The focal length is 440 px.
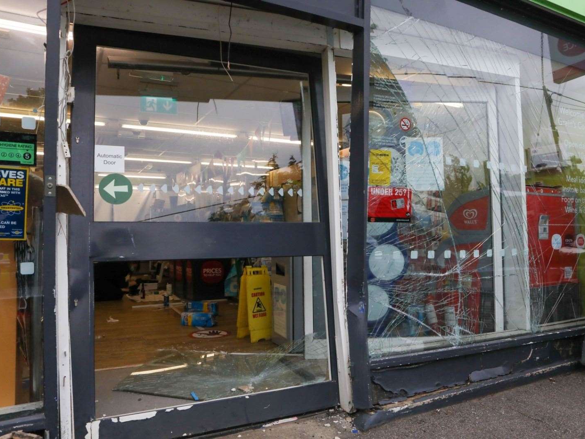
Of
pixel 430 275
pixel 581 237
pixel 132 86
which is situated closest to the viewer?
pixel 132 86

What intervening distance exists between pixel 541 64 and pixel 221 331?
4777 millimetres

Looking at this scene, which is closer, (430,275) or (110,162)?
(110,162)

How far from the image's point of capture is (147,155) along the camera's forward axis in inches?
118

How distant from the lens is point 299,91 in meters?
3.48

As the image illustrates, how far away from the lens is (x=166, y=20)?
273 centimetres

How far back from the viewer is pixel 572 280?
4429 mm

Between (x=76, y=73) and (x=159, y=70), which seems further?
(x=159, y=70)

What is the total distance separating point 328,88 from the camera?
10.7 feet

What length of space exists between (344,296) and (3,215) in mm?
2154

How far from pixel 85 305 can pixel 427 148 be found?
2.92 m

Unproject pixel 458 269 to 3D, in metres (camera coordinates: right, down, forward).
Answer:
(1.49, 0.44, 3.86)

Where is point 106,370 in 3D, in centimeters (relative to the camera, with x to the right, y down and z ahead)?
(-173, 140, 409)

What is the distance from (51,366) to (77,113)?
4.68 ft

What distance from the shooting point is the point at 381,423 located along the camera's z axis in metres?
3.03

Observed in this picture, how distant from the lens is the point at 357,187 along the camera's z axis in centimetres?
311

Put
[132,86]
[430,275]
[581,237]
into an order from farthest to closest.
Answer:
[581,237], [430,275], [132,86]

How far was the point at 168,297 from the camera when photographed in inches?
320

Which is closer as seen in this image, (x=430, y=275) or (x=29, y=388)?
(x=29, y=388)

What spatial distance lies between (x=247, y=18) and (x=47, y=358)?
2.36 metres

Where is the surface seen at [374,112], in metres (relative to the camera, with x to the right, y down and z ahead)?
(0.68, -0.89, 3.59)

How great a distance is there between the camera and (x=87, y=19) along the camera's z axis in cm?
263

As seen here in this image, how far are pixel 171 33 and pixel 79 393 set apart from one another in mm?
2267
